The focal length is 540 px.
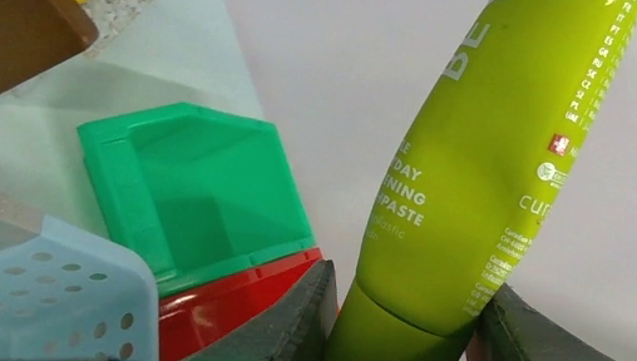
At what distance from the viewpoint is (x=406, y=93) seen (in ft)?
2.179

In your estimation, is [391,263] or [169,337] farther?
[169,337]

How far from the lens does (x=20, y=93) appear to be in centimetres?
37.2

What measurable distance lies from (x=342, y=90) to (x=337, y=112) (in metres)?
0.028

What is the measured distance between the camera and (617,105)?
0.577 m

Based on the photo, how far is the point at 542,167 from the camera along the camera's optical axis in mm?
94

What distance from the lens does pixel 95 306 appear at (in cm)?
28.3

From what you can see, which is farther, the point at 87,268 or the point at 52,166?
the point at 52,166

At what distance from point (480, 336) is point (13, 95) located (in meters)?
0.353

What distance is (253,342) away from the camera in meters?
0.088

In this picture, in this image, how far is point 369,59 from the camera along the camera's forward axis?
2.236ft

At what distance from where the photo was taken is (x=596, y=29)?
0.091 m

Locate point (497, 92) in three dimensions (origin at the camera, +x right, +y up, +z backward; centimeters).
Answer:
(3.3, 1.6, -9.6)

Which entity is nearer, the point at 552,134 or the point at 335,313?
the point at 552,134

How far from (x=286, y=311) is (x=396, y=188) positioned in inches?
1.25

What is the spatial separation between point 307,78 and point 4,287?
1.639 feet

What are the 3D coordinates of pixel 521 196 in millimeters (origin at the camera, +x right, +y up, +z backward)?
(38, -3, -96)
